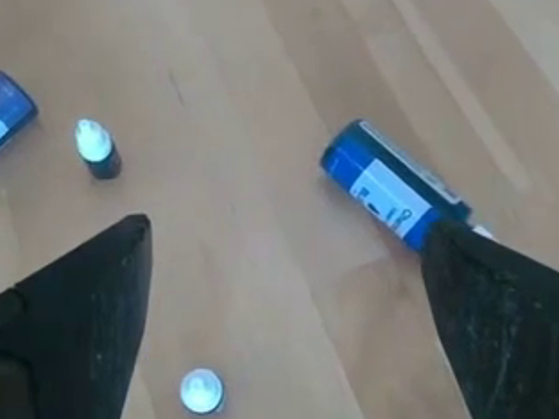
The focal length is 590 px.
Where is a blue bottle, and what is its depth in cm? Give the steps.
Position in the image: (400, 192)
Endpoints: (372, 214), (414, 164)
Span in the image = √((414 - 372)² + (214 - 164)²) = 65 px
True span ≈ 3.4 cm
Depth = focal length · true span / span in the image = 590 · 3.4 / 65 = 30.9 cm
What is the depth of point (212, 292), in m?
0.304
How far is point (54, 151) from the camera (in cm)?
34.7
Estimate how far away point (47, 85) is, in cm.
37.0
